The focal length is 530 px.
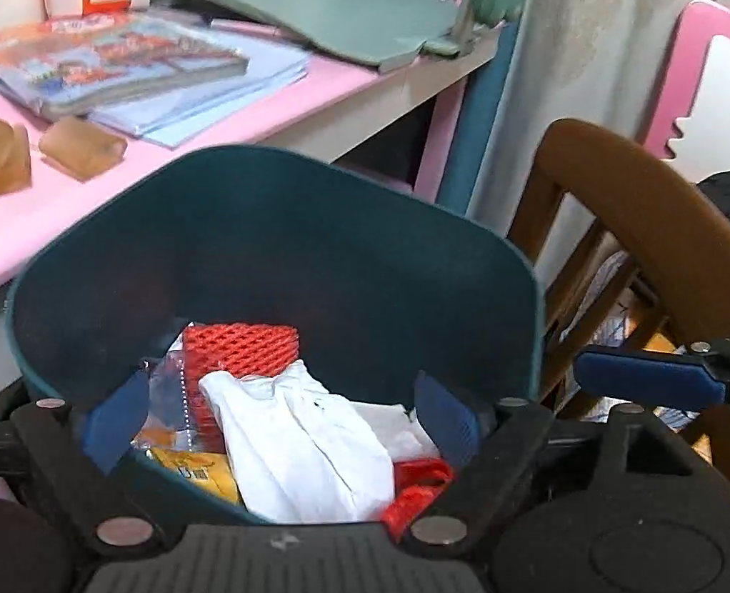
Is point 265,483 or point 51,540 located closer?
point 51,540

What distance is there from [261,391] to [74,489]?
0.242 meters

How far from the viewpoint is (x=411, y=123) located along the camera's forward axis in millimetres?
1255

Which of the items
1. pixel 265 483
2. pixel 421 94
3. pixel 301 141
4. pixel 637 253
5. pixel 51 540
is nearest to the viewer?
pixel 51 540

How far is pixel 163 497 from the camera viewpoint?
0.544 ft

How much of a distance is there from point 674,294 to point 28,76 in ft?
1.649

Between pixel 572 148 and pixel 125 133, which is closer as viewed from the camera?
pixel 125 133

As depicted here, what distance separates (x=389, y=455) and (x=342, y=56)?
38.1cm

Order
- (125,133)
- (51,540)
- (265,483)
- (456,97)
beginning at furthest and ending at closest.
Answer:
(456,97) > (125,133) > (265,483) > (51,540)

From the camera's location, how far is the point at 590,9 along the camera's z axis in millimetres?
898

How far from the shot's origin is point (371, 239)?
0.345m

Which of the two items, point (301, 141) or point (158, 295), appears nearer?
point (158, 295)

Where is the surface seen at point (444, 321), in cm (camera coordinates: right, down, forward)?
(5.2, 1.7, 34.9)

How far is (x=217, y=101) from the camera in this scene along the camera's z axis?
0.357 metres

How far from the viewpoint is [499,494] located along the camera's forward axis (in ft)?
0.227

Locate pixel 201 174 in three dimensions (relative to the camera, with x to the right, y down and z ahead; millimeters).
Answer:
(-98, -74, 308)

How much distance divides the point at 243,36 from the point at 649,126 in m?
0.847

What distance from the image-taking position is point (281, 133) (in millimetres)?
403

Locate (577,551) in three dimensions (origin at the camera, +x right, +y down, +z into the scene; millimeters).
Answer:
(26, 30, 54)

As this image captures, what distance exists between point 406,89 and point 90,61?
39.5 centimetres

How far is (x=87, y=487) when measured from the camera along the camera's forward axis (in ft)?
0.213

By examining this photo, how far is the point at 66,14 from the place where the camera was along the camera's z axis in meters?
0.450

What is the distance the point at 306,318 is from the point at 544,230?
0.264 meters
